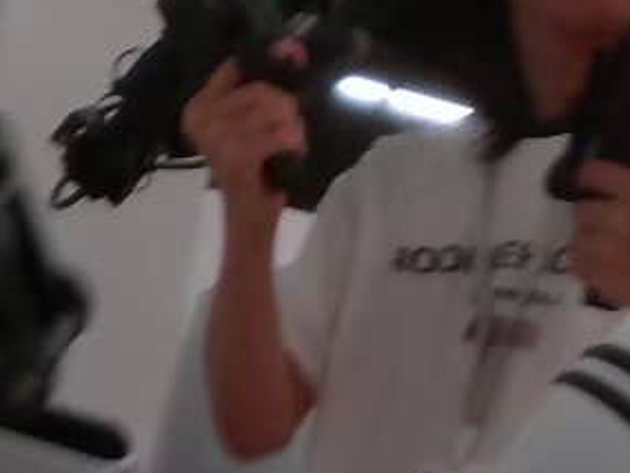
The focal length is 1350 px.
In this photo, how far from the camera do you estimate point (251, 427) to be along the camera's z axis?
1.08 metres

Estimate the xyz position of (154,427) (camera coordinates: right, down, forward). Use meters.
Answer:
(-0.226, 0.270, 1.888)

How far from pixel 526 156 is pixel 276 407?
0.917 feet

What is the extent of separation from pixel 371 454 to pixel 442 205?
210 millimetres

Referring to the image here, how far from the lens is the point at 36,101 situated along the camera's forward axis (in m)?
1.96

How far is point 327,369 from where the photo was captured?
1121 mm

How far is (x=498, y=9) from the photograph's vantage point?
1117mm

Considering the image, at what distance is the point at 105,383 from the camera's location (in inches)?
72.99

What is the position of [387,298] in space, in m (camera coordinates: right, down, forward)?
(0.059, 0.051, 1.113)

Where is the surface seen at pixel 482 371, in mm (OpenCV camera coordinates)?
(129, 106, 1060)

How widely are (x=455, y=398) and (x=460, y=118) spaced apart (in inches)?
9.27

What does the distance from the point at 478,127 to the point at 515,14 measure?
0.09 meters

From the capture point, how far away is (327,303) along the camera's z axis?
44.89 inches

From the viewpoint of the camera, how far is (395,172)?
113.6 cm

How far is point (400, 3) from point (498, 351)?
1.335 ft

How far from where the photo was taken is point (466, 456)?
3.412ft

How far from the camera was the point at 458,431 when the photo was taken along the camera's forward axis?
3.450 ft
